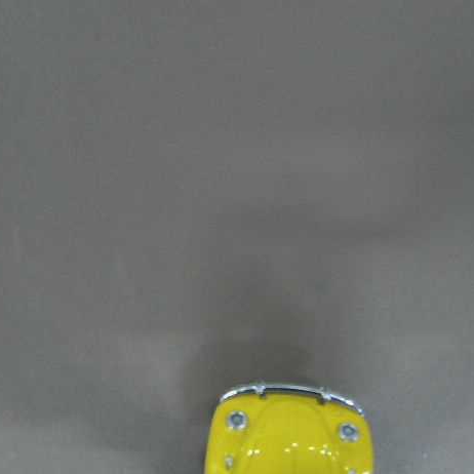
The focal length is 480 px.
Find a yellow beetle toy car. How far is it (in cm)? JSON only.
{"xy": [282, 436], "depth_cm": 12.5}
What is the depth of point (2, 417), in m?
0.15
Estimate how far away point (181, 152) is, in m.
0.15
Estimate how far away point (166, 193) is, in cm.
15.3
